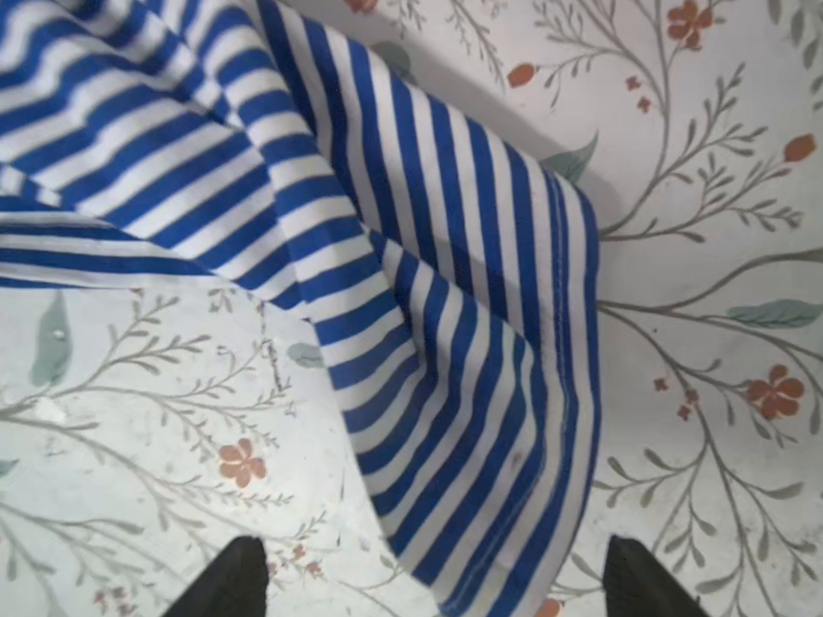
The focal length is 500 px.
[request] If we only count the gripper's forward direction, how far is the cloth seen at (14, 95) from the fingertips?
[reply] 0.059 meters
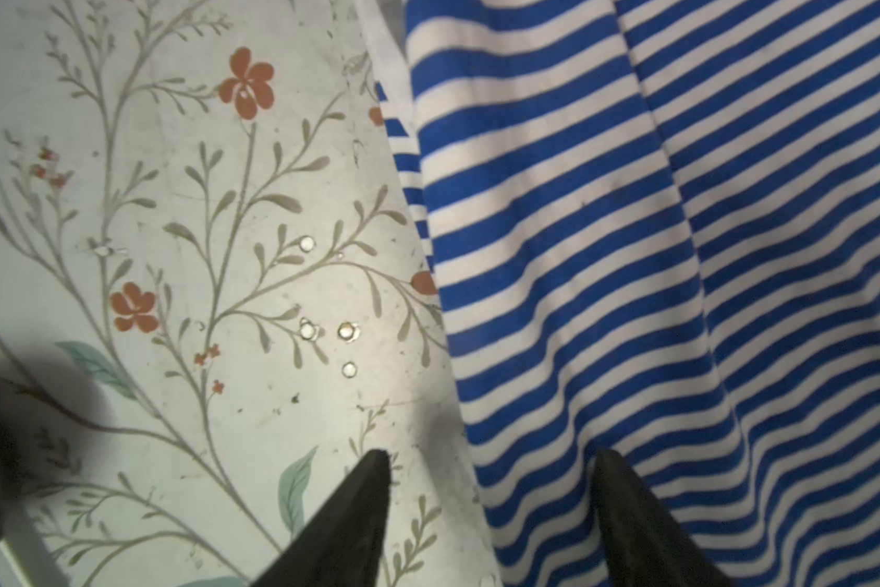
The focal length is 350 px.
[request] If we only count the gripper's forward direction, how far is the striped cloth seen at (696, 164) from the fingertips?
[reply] 0.047 meters
